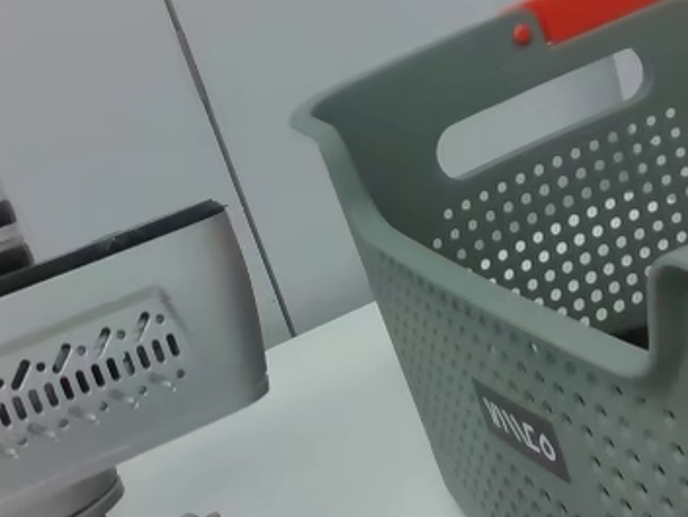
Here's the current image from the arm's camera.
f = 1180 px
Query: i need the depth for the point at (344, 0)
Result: Its depth is about 76.5 cm.
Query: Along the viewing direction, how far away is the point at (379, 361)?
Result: It's about 69.7 cm away.
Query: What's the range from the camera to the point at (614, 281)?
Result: Somewhere near 59.1 cm.
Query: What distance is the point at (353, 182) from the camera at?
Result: Somewhere near 44.3 cm.
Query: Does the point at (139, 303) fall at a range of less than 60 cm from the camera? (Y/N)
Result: Y.
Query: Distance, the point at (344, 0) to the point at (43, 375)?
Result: Looks like 53.5 cm.
